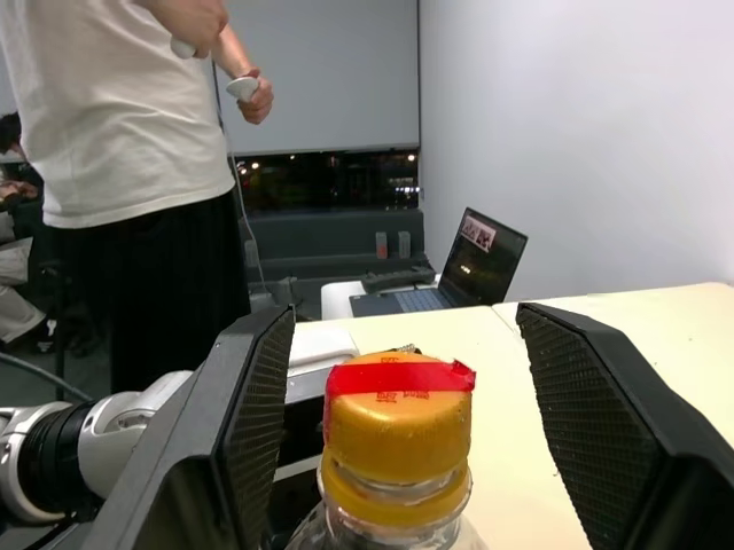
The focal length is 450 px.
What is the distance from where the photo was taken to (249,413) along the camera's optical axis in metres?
0.069

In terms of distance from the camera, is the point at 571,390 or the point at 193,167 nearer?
the point at 571,390

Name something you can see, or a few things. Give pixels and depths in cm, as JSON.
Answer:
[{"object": "person", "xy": [116, 127], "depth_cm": 73.7}, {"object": "laptop", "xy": [477, 251], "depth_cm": 89.3}]

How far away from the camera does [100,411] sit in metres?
0.236

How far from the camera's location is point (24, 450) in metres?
0.242

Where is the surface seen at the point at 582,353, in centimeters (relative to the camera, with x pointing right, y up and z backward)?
(3.7, -1.3, -7.7)

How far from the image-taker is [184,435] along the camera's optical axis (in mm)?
61

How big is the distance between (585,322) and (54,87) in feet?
2.831

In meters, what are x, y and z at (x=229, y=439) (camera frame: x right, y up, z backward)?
(-0.018, -0.022, -0.061)

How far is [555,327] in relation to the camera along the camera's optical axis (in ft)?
0.284

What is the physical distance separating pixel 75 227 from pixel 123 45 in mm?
312

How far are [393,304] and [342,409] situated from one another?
0.894 metres

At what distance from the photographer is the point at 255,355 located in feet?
0.246

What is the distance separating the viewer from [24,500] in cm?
23.9

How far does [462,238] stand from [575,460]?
889mm

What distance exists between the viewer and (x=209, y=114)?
0.849 m

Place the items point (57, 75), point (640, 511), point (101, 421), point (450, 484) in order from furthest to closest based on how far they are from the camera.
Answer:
1. point (57, 75)
2. point (101, 421)
3. point (450, 484)
4. point (640, 511)

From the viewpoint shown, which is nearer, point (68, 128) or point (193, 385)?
point (193, 385)
